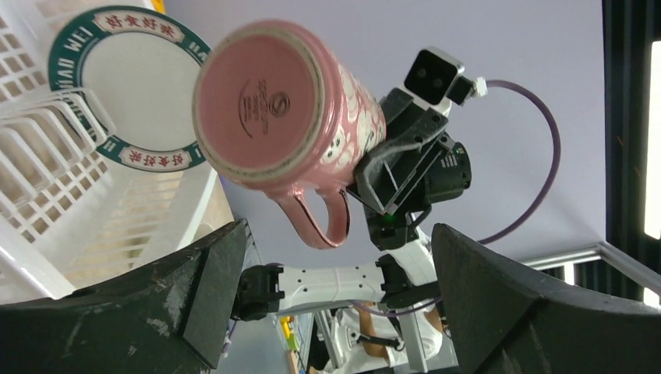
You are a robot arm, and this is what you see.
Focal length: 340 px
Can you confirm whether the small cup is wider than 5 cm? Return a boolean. true
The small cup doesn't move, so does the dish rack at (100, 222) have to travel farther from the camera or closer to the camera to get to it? closer
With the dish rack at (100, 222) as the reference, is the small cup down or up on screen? up
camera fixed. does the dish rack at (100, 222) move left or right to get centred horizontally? right
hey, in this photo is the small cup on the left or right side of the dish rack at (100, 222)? right
